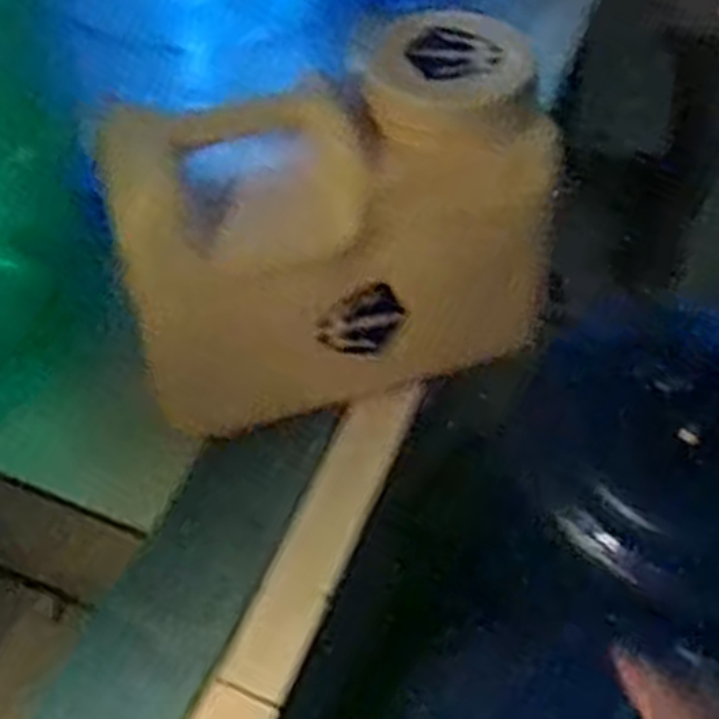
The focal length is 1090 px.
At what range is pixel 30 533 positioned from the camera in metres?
0.95

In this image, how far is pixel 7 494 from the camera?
93.6 cm

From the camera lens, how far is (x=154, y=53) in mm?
827

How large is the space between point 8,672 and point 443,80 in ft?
2.06

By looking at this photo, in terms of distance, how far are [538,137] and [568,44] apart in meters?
0.59

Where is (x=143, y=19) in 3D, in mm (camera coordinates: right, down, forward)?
(-164, -258, 808)

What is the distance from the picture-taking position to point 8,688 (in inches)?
37.59

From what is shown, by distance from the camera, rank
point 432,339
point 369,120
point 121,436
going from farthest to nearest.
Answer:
1. point 121,436
2. point 432,339
3. point 369,120

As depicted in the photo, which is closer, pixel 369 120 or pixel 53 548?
pixel 369 120

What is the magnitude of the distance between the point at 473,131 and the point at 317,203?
0.12 meters

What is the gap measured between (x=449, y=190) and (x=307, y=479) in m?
0.25

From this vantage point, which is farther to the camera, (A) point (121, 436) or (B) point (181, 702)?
(A) point (121, 436)

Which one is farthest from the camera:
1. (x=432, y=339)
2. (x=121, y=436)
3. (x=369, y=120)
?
(x=121, y=436)

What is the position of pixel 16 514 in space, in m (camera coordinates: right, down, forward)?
(-0.296, 0.133, 0.942)

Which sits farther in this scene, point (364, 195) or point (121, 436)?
point (121, 436)

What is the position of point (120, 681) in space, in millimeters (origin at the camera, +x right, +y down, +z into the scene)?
(-161, 216, 744)

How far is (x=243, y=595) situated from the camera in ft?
2.56

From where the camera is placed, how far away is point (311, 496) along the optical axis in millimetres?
825

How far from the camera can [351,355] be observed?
0.81 metres

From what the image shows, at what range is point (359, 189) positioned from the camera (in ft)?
2.43

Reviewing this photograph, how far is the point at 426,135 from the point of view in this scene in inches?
28.47

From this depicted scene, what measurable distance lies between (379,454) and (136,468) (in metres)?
0.24

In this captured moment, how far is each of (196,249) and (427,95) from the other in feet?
0.62
